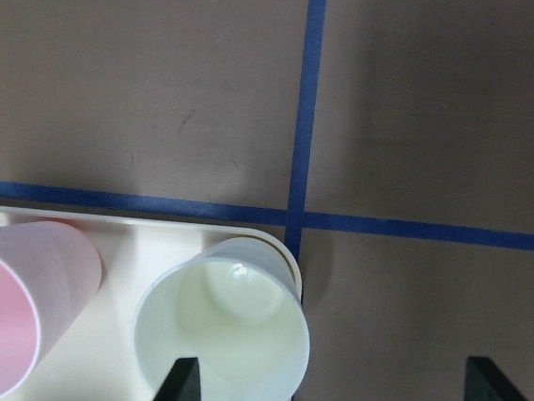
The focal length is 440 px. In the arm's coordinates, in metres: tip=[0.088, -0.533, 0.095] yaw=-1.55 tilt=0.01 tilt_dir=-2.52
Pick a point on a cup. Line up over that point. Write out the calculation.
Cup: at (224, 309)
Spot straight below the gripper: (323, 280)
Offset right in the image ≈ -0.062 m
Offset up in the image ≈ -0.017 m
Image right, in the arm's axes = (cos(yaw), sin(yaw)) = (cos(-1.55), sin(-1.55)) = (0.021, -1.000)
Image up, in the arm's axes = (-sin(yaw), cos(yaw)) = (1.000, 0.021)
Move = offset right * image right + offset up * image up = -0.062 * (0.021, -1.000) + (-0.017) * (1.000, 0.021) = (-0.018, 0.062) m
New position = tip + move = (0.088, -0.533) + (-0.018, 0.062) = (0.070, -0.471) m
Distance to move = sqrt((-0.018)^2 + 0.062^2) = 0.065 m
Lined up before the move (within 0.02 m)? 0.065 >= 0.02, so no
